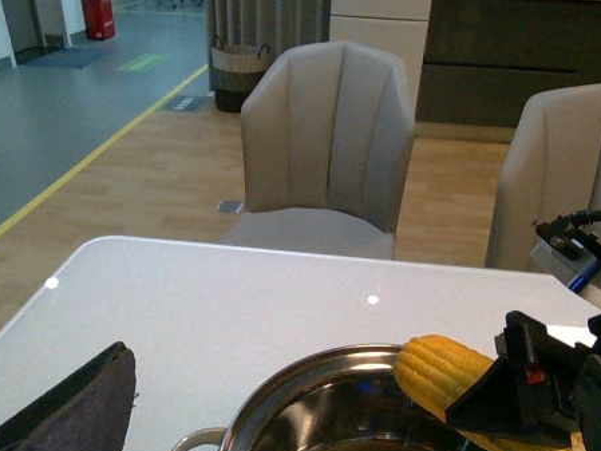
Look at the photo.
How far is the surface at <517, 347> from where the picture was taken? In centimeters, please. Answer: 24.5
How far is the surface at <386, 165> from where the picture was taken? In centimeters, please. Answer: 144.4
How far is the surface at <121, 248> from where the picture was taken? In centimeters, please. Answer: 82.8
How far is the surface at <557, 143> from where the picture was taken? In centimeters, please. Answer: 107.7
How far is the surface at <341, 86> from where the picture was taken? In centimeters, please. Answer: 152.2
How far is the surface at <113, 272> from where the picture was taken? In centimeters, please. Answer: 76.7
